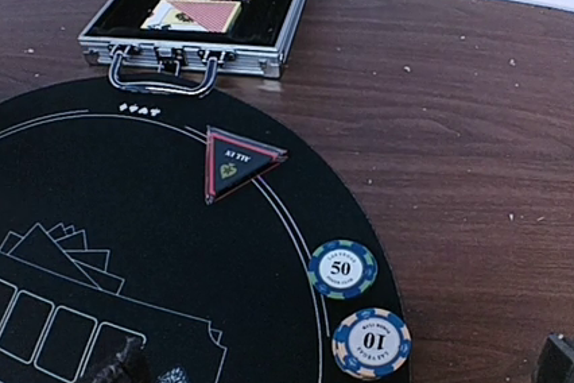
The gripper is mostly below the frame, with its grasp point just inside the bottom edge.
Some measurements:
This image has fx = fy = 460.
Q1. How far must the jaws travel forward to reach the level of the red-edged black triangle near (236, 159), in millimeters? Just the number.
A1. 231

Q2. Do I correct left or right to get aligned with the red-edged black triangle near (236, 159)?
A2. left

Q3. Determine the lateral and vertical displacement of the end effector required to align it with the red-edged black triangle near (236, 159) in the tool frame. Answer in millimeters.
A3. left 79 and down 66

